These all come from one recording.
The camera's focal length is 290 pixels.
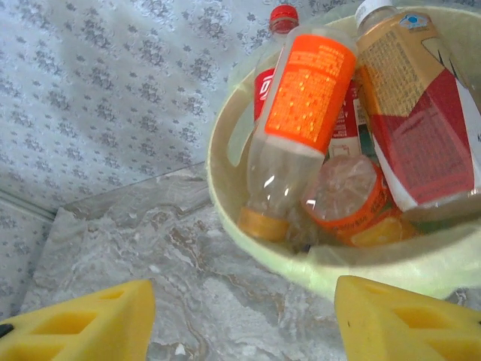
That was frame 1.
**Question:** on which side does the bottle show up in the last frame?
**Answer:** Right

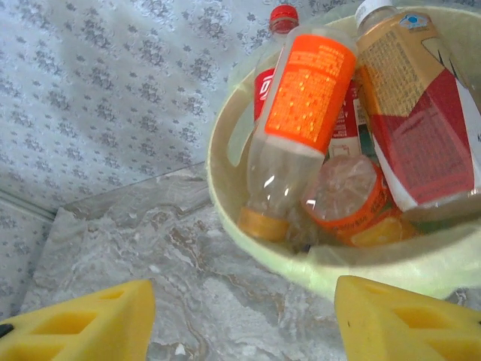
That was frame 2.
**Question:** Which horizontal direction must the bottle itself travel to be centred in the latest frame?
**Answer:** Left

